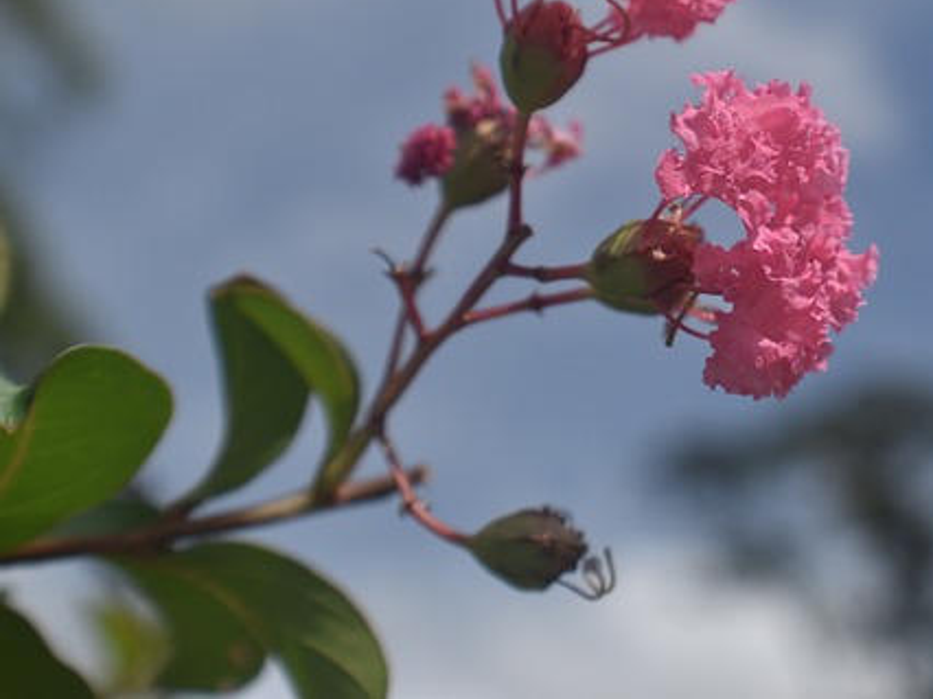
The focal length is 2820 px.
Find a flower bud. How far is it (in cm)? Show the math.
Location: (528, 548)
Edge pixels: (469, 548), (588, 546)
Size in pixels = √((588 − 469)² + (548 − 546)²) = 119 px
True size ≈ 1.3 cm
Distance from the camera = focal length × true size / size in pixels = 2820 × 1.3 / 119 = 30.8 cm
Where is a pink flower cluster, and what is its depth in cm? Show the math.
Location: (778, 231)
Edge pixels: (732, 73), (791, 388)
Size in pixels = √((791 − 732)² + (388 − 73)²) = 320 px
True size ≈ 3.4 cm
Distance from the camera = focal length × true size / size in pixels = 2820 × 3.4 / 320 = 30.0 cm
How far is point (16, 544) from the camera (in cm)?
32.3
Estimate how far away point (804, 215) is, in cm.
30.3
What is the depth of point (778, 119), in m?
0.301
